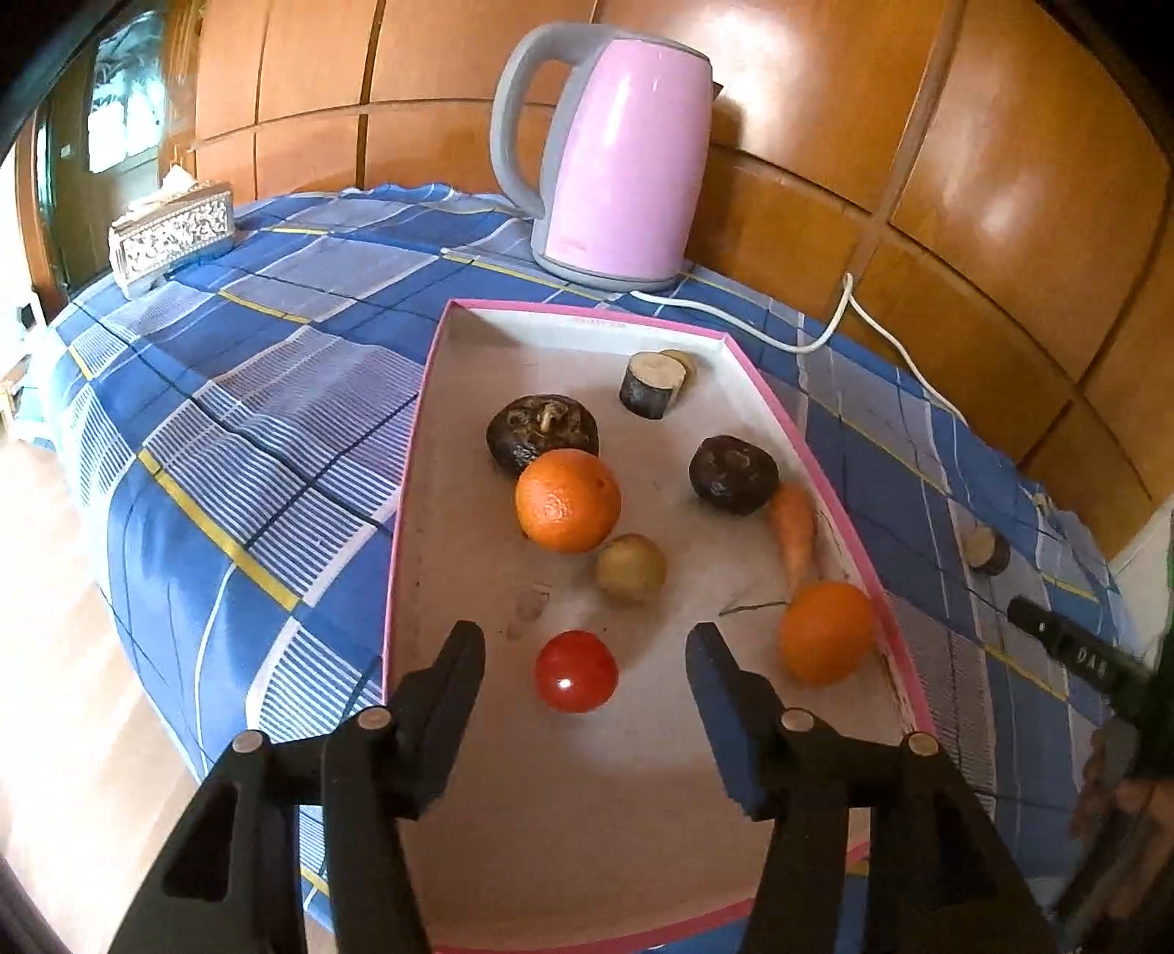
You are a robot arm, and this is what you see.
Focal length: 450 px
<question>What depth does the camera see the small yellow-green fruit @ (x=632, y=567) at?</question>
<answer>~6.0 in</answer>
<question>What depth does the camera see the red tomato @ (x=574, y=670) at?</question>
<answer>~4.8 in</answer>
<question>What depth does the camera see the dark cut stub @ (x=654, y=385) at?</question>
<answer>~9.0 in</answer>
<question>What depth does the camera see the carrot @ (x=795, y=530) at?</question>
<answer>~7.5 in</answer>
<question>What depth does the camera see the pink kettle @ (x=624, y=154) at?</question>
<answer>~10.5 in</answer>
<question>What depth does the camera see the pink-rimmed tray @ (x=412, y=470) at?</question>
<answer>~6.1 in</answer>
